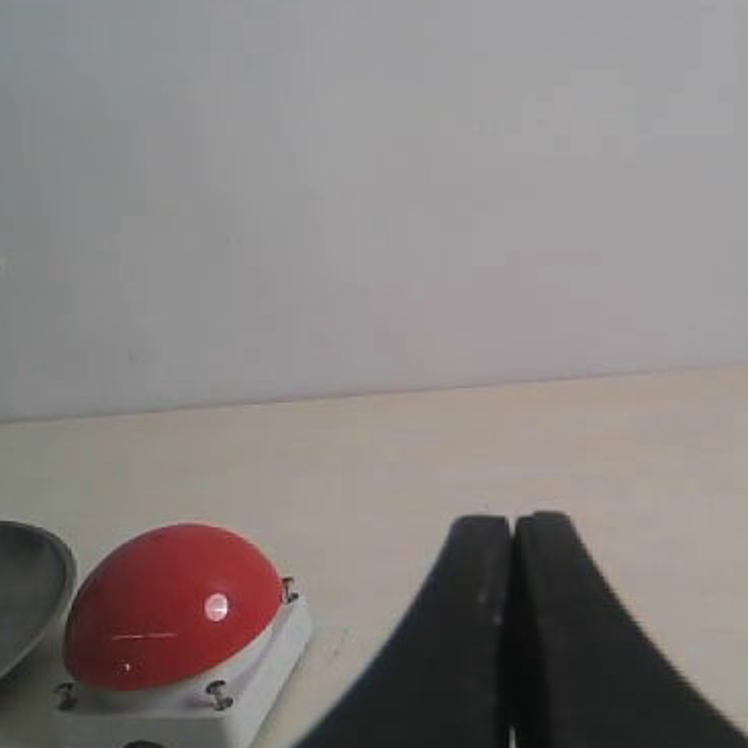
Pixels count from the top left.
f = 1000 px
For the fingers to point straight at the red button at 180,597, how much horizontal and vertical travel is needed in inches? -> left 5.1 in and down 7.1 in
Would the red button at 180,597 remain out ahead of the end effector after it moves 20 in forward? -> nope
